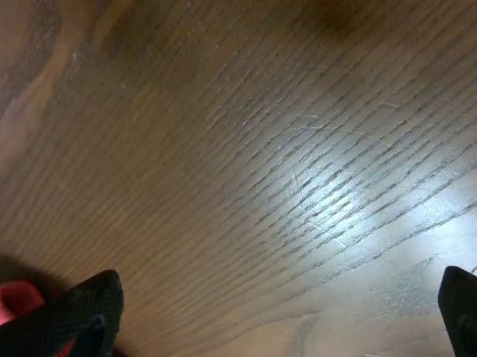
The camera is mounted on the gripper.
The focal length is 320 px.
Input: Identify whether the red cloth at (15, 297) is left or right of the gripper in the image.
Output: Left.
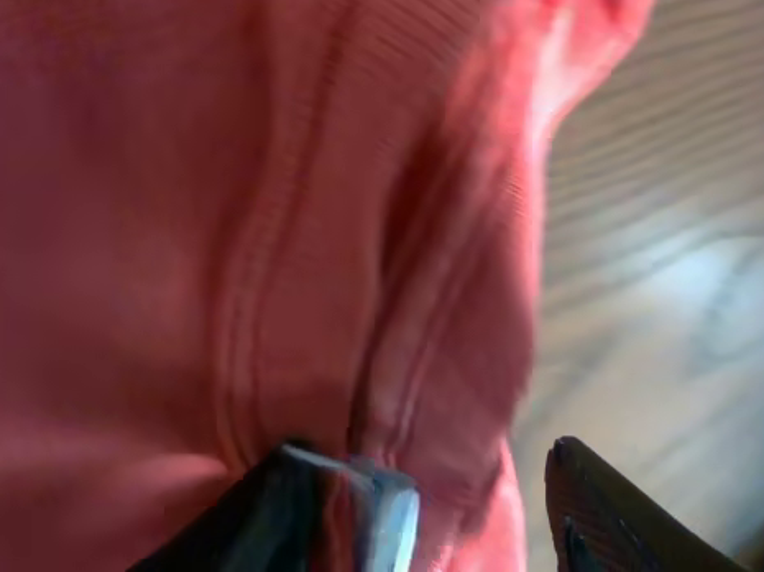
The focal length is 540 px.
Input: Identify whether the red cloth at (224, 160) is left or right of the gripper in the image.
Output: Left.
